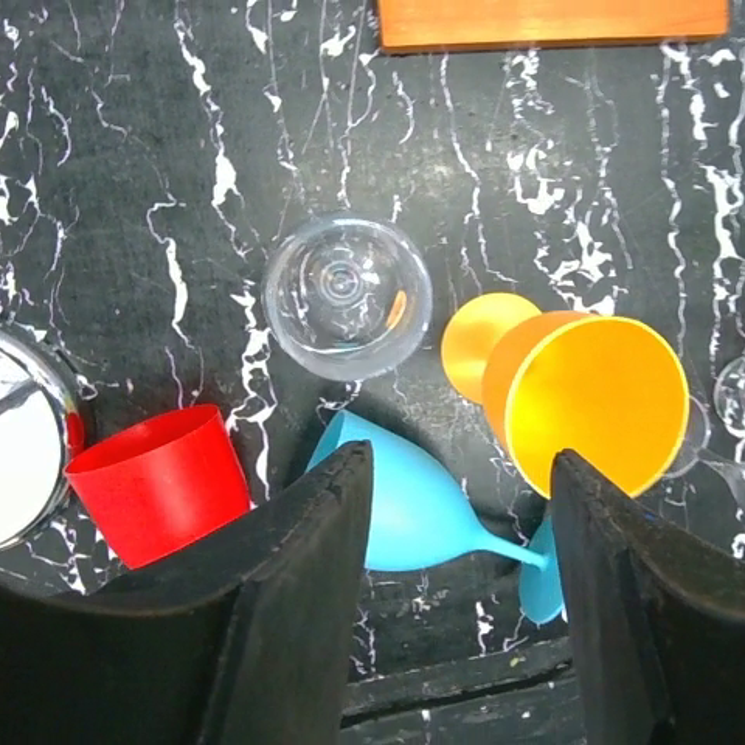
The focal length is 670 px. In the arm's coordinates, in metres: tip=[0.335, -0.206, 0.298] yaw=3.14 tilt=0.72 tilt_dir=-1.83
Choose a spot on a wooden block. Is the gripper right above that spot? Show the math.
Wooden block: at (415, 31)
Where the gripper would land: (399, 372)
Offset right in the image ≈ 0.030 m
Offset up in the image ≈ 0.166 m
Image right, in the arm's axes = (cos(yaw), sin(yaw)) = (cos(3.14), sin(3.14)) = (-1.000, 0.002)
Image up, in the arm's axes = (-sin(yaw), cos(yaw)) = (-0.002, -1.000)
Move = offset right × image right + offset up × image up = 0.030 × (-1.000, 0.002) + 0.166 × (-0.002, -1.000) = (-0.030, -0.166) m
Target = tip + move = (0.335, -0.206) + (-0.030, -0.166) = (0.305, -0.372) m
Distance to move = √((-0.030)² + (-0.166)²) = 0.169 m
Lined up (within 0.02 m)? 0.169 ≥ 0.02, so no
